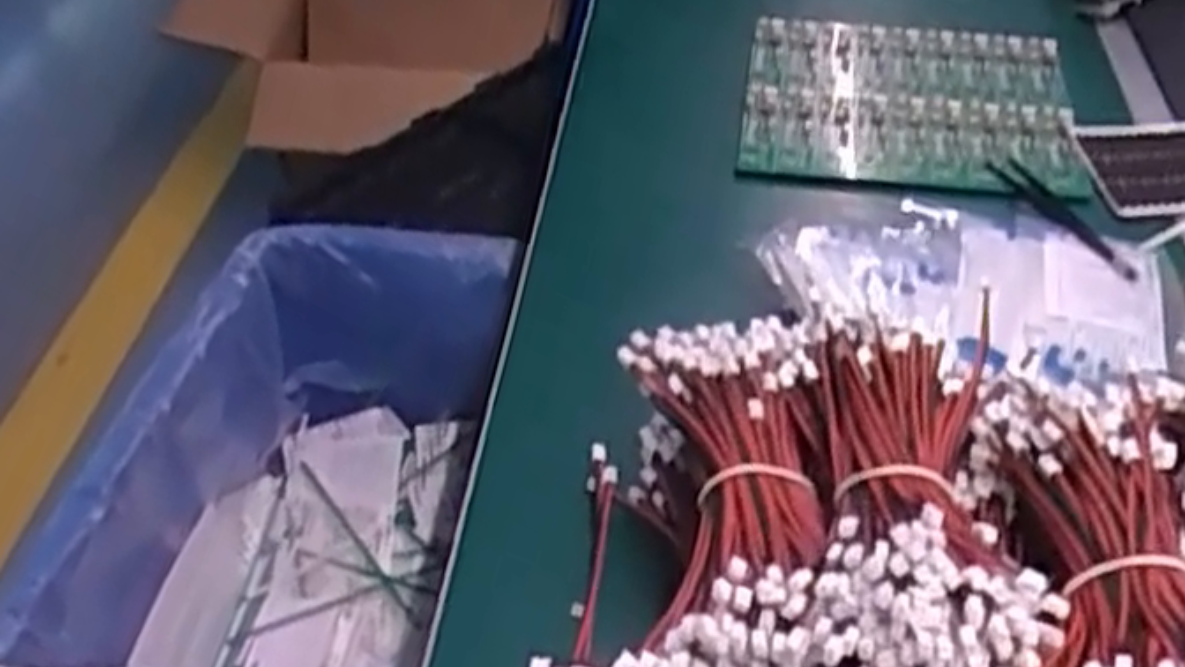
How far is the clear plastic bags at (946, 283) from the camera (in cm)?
62.4
